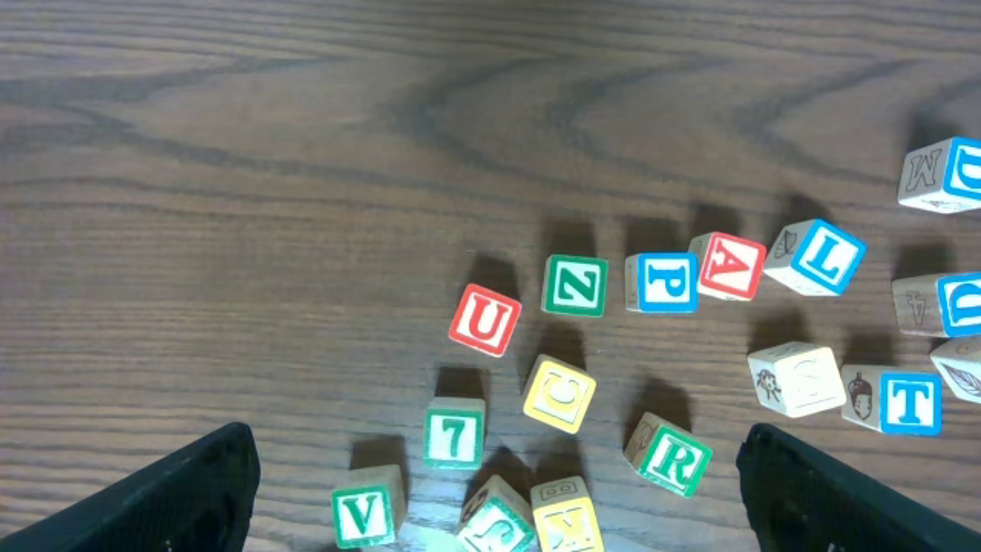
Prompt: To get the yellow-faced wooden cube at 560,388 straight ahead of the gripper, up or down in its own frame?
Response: Down

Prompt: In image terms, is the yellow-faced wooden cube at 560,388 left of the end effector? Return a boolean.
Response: False

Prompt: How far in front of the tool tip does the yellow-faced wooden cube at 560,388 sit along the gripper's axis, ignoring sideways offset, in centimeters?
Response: 13.2cm

